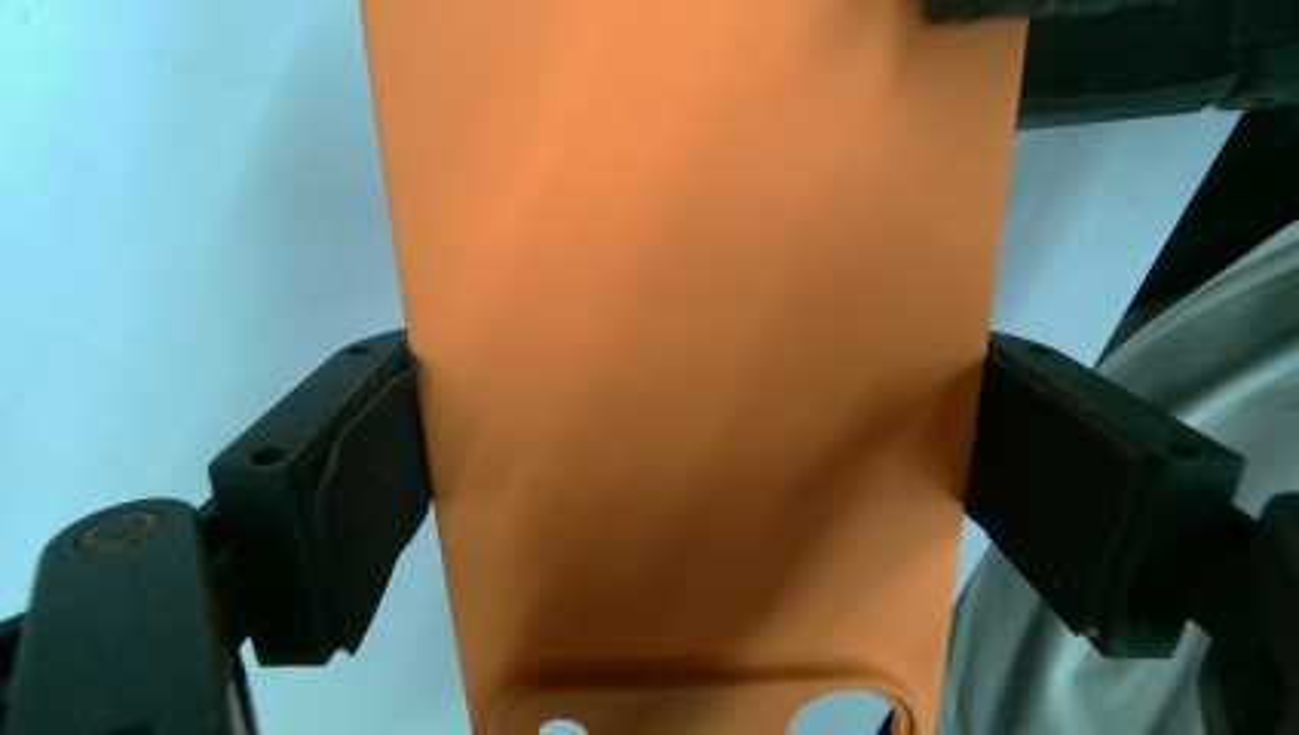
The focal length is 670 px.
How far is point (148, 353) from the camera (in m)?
0.143
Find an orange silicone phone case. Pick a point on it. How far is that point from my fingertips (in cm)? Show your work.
Where the fingertips would meet: at (678, 339), depth ≈ 10.8 cm
Orange silicone phone case: at (690, 350), depth ≈ 7.9 cm
Ahead = object depth − fingertip depth = 7.9 − 10.8 = -2.9 cm
Right of the fingertips ≈ 0.0 cm
Down from the fingertips ≈ 0.3 cm
Total distance = √(ahead² + right² + down²) = √((-2.9)² + 0.0² + 0.3²) = 2.9 cm
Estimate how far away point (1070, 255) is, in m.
0.183
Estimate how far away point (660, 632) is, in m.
0.091
